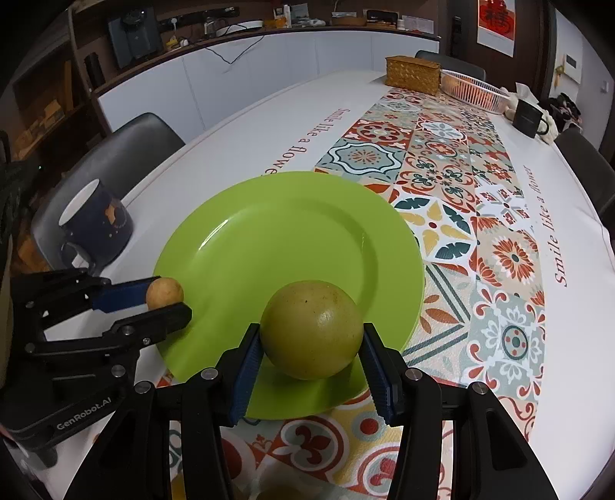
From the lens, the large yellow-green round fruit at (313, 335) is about 9.0 cm away.
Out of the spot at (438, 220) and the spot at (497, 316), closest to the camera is the spot at (497, 316).
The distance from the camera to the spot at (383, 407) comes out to 6.9 cm.
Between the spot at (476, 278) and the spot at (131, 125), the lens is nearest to the spot at (476, 278).
